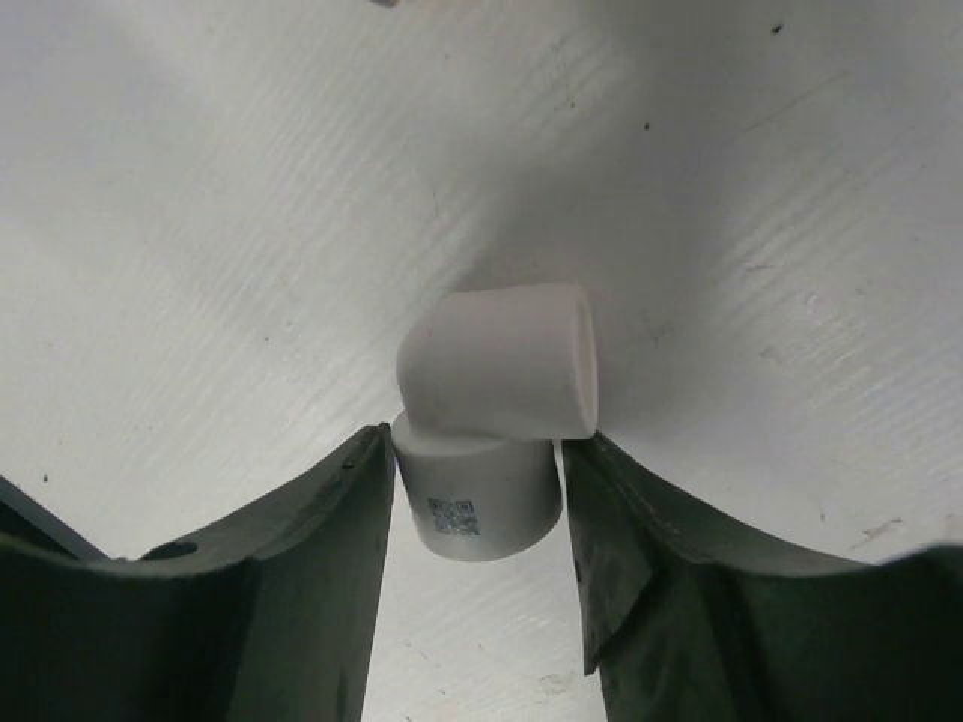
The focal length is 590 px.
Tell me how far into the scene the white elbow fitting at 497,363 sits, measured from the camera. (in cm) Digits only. 11.7
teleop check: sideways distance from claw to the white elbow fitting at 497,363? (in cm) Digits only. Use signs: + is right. 0.4
